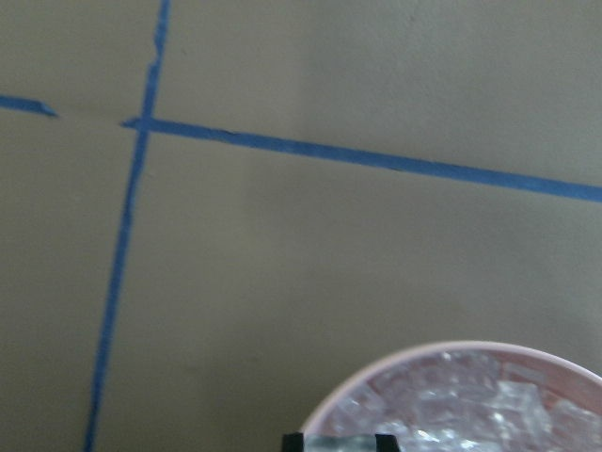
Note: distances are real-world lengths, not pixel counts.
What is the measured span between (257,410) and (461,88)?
27.1 cm

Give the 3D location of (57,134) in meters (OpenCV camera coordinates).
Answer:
(-0.192, -0.071, 0.342)

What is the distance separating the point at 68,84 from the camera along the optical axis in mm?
343

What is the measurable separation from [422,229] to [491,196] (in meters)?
0.052

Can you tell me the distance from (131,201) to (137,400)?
0.489ft

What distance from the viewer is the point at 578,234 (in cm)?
29.2

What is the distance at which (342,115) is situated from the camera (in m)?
0.315

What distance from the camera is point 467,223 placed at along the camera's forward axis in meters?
0.301

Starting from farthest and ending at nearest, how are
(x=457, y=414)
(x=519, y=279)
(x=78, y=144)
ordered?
(x=78, y=144), (x=519, y=279), (x=457, y=414)

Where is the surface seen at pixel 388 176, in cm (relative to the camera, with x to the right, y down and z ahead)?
(6.2, -3.4, 30.9)

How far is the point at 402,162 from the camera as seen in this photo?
1.011ft

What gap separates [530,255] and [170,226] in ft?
0.841

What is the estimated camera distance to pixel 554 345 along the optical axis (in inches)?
11.44

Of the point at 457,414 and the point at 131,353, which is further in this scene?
the point at 131,353

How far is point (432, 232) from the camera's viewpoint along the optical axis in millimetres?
304

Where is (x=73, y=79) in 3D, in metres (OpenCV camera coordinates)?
(-0.180, -0.114, 0.342)

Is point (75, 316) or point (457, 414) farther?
point (75, 316)

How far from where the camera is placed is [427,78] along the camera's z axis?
309mm

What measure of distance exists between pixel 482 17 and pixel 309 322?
0.248 metres

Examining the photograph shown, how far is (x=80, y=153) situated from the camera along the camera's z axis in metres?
0.339

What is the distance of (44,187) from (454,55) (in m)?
0.325

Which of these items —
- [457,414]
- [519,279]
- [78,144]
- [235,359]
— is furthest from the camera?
[78,144]

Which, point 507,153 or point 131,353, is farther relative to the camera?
point 131,353
